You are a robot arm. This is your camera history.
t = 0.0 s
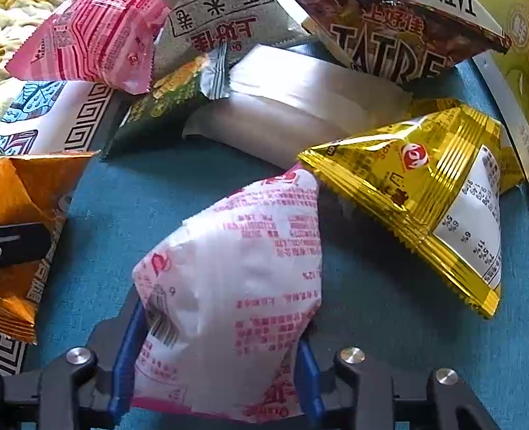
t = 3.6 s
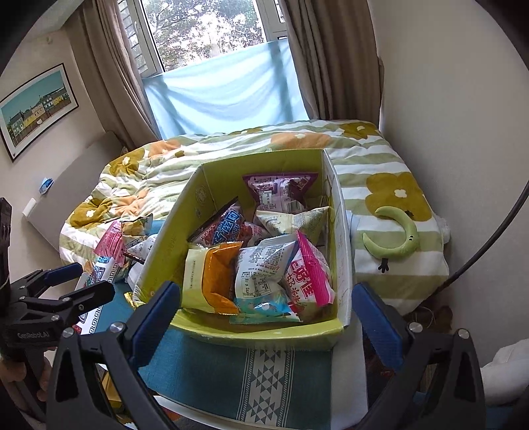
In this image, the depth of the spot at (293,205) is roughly 343 millimetres.
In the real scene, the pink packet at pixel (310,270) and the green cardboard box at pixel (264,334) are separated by 91 millimetres, point to point.
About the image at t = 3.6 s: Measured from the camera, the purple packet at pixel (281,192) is 340 millimetres away.
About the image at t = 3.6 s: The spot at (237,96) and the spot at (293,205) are 1373 millimetres apart.
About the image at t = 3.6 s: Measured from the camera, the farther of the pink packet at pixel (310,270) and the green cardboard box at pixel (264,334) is the pink packet.
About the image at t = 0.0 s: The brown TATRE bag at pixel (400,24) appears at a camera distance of 126 millimetres.
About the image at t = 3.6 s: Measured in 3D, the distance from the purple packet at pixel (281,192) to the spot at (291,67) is 1319 millimetres.
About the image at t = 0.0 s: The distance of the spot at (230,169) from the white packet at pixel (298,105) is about 50 millimetres.
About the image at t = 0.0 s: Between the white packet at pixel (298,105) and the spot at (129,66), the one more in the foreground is the white packet at pixel (298,105).
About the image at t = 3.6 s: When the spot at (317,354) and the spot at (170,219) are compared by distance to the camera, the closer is the spot at (317,354).
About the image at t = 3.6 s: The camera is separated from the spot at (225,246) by 298 millimetres.
